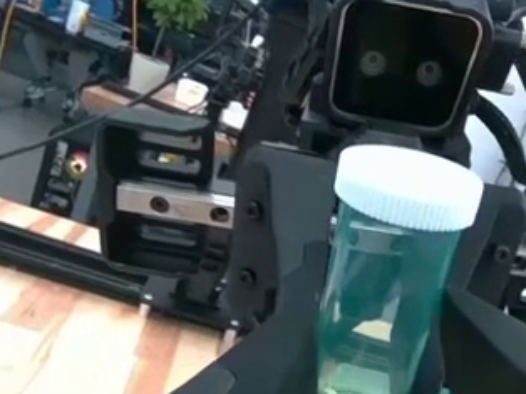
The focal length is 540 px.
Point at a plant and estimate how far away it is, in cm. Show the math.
Location: (178, 5)
Endpoints: (150, 12), (206, 2)
Span in pixels = √((206 - 150)² + (12 - 2)²) = 57 px
True span ≈ 21.1 cm
Depth = focal length × true span / span in pixels = 540 × 21.1 / 57 = 199.9 cm
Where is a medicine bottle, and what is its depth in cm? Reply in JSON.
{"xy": [409, 195], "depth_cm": 9.1}
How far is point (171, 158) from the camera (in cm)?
18.6
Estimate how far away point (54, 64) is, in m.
3.724
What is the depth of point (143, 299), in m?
0.656
